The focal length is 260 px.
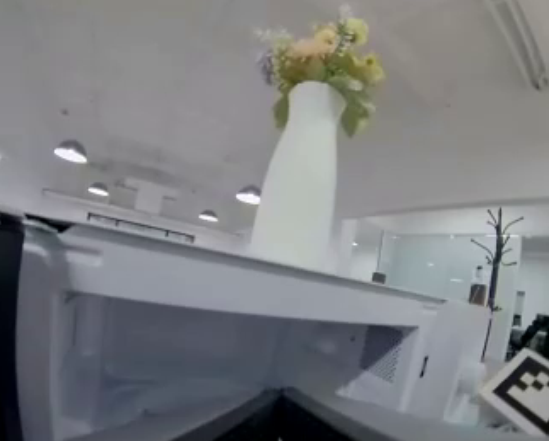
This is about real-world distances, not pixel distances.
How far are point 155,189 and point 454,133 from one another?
232.02 inches

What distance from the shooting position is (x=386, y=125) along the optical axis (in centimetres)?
355.8

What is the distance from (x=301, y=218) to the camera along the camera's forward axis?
11.29 inches

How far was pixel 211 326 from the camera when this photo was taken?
0.383 m

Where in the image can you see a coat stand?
[502,239]

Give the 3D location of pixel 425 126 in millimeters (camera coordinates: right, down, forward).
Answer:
(1931, -1265, 3043)

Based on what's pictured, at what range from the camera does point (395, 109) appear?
332.4cm

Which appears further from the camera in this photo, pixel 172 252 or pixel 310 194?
pixel 310 194

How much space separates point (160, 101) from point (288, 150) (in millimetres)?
4159

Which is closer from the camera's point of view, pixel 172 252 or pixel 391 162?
pixel 172 252

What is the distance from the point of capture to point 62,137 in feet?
13.071

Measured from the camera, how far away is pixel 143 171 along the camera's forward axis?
541.7 centimetres

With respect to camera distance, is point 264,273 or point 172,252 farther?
point 264,273

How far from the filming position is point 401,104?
10.515 feet

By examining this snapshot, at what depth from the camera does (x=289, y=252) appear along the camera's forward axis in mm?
276

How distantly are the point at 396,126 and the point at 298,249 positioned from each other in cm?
380.5

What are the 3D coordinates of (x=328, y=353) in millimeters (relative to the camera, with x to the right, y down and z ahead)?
(74, 174, 305)

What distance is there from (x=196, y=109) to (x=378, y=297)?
4.320m
